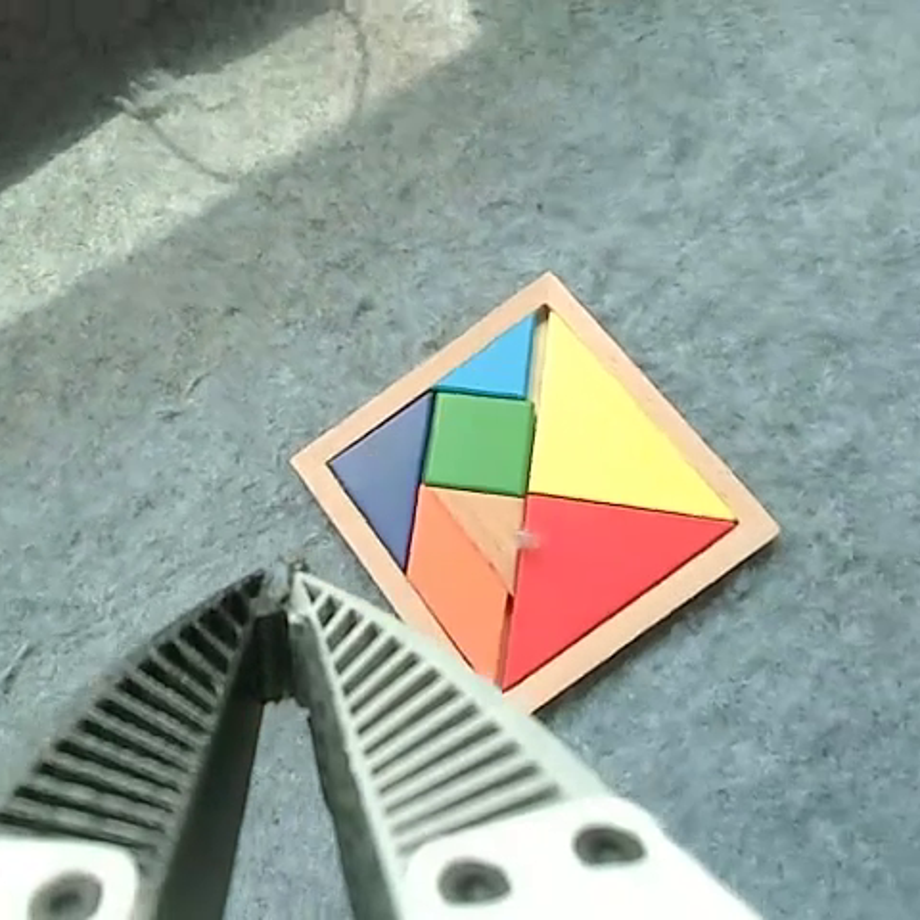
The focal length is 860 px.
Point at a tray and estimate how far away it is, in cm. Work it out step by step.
Pixel: (319, 462)
Edges: (432, 357), (637, 639)
Size in pixels = √((637 − 432)² + (639 − 357)²) = 349 px
Real size ≈ 12.2 cm
Distance = focal length × real size / size in pixels = 860 × 12.2 / 349 = 30.1 cm
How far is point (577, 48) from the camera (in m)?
0.355
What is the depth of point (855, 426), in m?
0.300
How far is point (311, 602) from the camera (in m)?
0.119
